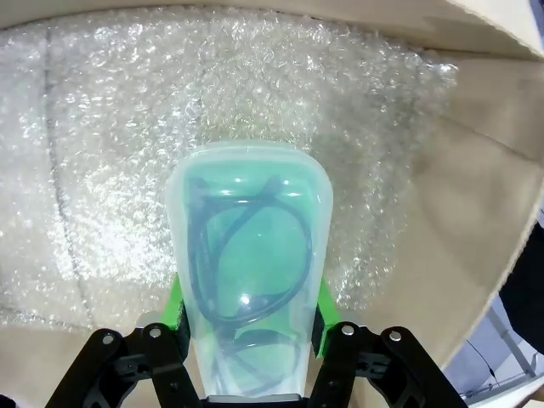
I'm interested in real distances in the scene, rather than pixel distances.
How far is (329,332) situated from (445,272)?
2.94 inches

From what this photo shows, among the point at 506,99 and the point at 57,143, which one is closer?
the point at 506,99

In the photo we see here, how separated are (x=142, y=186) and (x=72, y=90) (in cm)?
7.2

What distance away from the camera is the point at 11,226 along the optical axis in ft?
0.57

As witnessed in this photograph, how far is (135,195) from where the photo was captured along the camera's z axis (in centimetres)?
17.3

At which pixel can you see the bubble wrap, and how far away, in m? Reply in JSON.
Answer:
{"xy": [110, 127], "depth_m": 0.152}

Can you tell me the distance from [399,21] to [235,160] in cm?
8.7

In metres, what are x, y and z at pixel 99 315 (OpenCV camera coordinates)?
(-0.146, 0.089, 0.220)

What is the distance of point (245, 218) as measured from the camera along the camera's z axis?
0.10 meters

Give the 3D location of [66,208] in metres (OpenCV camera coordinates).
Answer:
(-0.136, -0.001, 0.172)

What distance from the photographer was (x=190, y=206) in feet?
0.34

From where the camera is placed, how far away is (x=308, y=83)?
15.2 centimetres

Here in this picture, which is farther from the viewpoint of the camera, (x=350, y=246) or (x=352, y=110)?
(x=350, y=246)

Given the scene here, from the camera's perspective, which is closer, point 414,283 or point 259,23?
point 259,23

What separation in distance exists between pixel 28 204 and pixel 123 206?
79 mm

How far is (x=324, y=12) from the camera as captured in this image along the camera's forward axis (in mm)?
117

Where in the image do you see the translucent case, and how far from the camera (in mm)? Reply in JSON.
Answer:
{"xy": [246, 256], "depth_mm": 109}

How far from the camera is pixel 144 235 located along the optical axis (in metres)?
0.19

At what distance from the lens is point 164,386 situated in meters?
0.07
